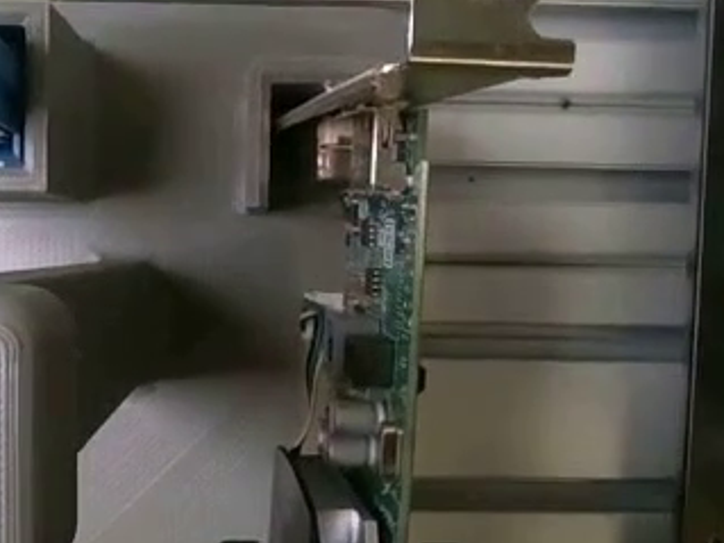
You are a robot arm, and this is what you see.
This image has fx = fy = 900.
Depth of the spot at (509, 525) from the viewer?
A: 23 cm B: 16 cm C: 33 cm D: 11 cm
A: 23 cm
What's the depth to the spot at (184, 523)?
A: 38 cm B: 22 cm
B: 22 cm
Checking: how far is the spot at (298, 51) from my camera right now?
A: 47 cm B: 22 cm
B: 22 cm
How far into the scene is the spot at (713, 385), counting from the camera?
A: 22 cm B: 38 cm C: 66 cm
A: 22 cm
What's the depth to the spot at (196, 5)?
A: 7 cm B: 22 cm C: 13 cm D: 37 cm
B: 22 cm
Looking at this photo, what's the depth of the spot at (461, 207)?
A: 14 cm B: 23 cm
B: 23 cm
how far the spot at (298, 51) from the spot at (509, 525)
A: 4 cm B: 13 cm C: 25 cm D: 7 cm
B: 13 cm
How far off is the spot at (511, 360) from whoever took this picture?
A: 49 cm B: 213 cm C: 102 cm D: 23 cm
D: 23 cm
